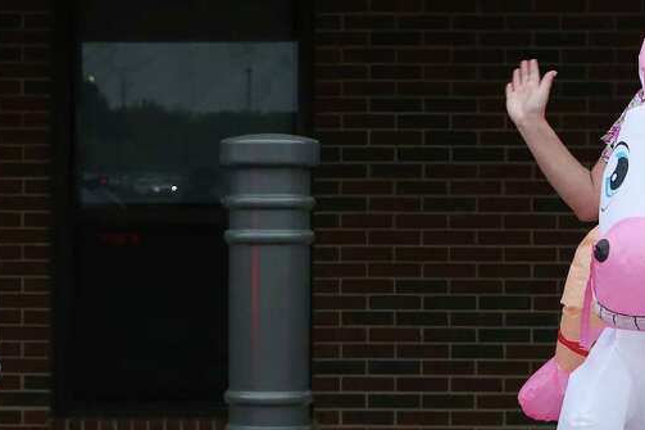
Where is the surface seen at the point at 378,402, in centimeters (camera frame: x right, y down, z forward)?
(29, 95, 874)

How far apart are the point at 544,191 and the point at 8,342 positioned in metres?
2.82

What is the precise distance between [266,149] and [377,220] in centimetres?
452

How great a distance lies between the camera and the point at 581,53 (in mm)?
8703

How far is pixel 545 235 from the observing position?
28.7ft

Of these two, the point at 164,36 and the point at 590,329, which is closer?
the point at 590,329

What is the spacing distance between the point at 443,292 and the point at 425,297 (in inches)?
3.7

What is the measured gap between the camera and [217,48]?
28.9 feet

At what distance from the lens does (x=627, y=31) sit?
869 cm

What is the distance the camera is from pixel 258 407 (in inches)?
170

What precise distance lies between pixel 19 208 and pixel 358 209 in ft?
5.64

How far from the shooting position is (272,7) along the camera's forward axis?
8.84 m

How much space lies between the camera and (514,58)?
28.7ft

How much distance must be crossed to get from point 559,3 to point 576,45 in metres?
0.23

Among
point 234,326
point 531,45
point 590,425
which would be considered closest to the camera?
point 590,425

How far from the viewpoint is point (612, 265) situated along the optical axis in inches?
138

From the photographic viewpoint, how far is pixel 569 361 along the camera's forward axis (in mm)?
3967

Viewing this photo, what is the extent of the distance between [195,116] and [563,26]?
6.31 ft

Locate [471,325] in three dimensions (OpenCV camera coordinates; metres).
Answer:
(0.76, 0.56, 8.74)

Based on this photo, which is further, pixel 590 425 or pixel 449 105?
pixel 449 105

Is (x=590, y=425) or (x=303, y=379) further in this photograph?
(x=303, y=379)

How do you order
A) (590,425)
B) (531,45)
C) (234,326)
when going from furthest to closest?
(531,45) > (234,326) > (590,425)

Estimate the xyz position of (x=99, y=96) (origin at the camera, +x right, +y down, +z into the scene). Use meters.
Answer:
(-1.14, -0.60, 8.86)
